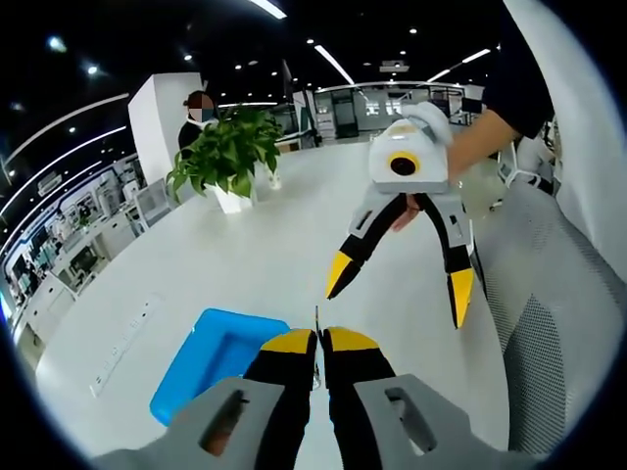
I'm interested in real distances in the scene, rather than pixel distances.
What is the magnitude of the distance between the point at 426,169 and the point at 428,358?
7.70 inches

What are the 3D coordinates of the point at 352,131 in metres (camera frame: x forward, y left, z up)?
(5.536, -1.028, 3.098)

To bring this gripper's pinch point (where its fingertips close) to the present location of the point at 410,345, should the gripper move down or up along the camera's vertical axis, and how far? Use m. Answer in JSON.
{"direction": "down", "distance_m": 0.067}

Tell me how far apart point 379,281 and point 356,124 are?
20.310ft

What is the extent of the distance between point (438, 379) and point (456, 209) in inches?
6.90

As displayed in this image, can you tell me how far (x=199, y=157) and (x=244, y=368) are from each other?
53.5 centimetres

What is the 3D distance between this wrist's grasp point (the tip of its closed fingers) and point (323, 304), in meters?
0.167

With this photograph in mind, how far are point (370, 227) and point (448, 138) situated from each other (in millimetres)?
119

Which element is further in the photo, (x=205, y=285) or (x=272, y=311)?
(x=205, y=285)

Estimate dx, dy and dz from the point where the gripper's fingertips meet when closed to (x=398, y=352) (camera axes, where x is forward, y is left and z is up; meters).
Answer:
(0.076, -0.087, -0.072)

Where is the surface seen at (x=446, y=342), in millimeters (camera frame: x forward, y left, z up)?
(184, -150, -124)

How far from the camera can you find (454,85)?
12.315 feet

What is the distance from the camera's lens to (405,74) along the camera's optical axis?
162.10 inches

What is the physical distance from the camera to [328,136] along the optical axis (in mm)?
5726

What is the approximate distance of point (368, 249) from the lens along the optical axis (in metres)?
0.210

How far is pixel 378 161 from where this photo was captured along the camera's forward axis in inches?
6.66

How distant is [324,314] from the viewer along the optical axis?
26.2 centimetres

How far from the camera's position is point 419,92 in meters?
4.308

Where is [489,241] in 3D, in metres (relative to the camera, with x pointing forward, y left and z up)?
(0.262, -0.291, -0.009)

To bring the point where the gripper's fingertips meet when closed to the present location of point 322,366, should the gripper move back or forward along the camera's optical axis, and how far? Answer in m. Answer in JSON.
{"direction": "forward", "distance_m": 0.081}

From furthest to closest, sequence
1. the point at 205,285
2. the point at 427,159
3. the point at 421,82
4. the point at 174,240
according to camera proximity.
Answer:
1. the point at 421,82
2. the point at 174,240
3. the point at 205,285
4. the point at 427,159

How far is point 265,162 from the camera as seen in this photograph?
0.590 m

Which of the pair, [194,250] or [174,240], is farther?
[174,240]

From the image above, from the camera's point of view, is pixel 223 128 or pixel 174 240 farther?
pixel 174 240

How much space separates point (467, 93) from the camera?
3.645m

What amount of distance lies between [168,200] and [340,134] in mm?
5132

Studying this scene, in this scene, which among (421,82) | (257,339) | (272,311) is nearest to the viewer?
(257,339)
